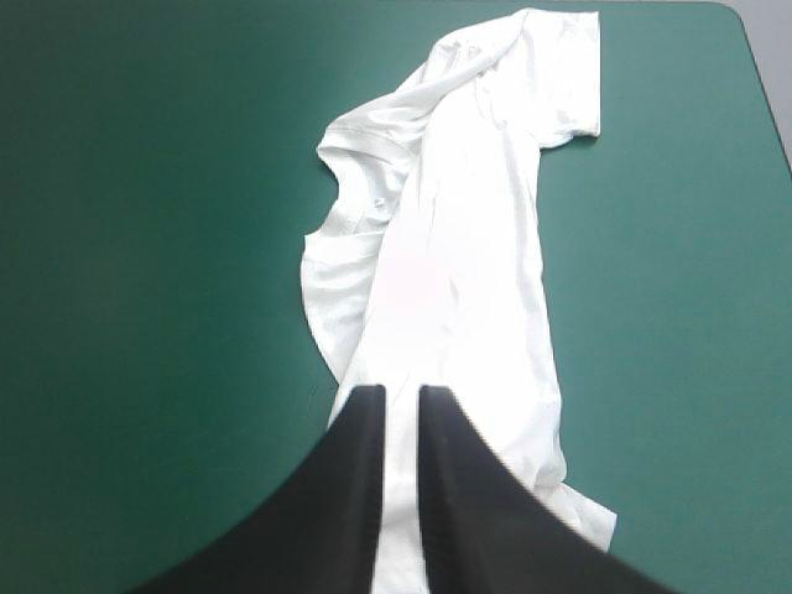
Centering the tool tip on the shirt at pixel <470, 248> calls for a sideways translation of 6.1 centimetres to the right.
The z-distance from the camera to the shirt at pixel <470, 248> is 51.0 centimetres.
